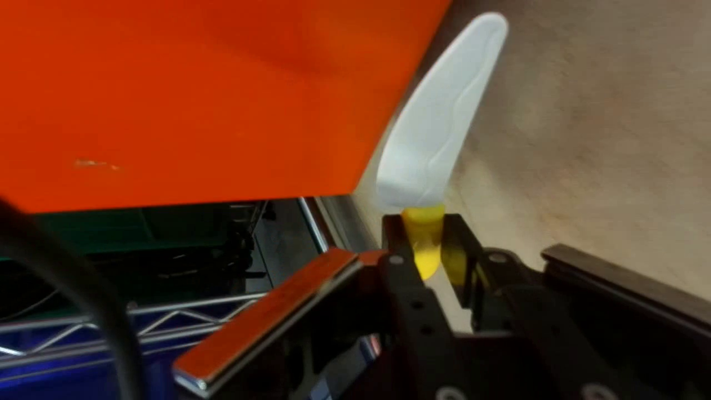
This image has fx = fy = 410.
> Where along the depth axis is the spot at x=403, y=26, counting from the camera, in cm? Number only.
16.8
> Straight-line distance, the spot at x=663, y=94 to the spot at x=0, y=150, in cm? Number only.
24.6
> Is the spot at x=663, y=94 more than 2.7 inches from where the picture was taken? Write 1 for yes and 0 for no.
1
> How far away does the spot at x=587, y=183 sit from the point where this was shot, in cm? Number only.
19.6
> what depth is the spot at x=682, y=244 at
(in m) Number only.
0.168
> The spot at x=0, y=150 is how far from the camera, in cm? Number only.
14.0
